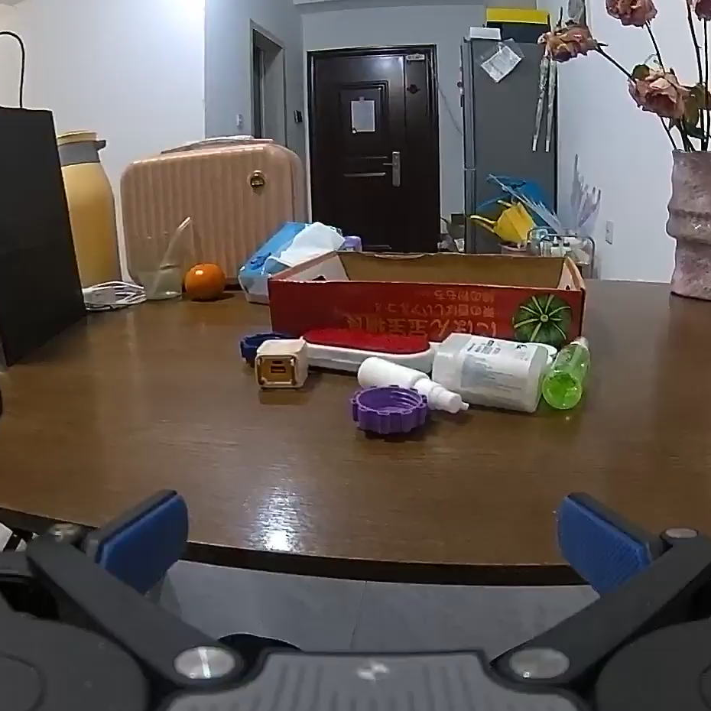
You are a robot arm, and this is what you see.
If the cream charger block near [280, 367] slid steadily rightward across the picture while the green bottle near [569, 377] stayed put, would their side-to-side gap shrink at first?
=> Yes.
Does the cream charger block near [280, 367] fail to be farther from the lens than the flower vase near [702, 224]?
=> Yes.
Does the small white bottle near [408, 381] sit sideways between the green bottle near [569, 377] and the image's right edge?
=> No.
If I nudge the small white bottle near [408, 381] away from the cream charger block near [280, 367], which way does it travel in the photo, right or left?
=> Right.
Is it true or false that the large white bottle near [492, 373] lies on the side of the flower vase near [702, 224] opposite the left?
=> False.
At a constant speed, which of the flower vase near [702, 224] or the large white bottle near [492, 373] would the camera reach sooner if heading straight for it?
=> The large white bottle.
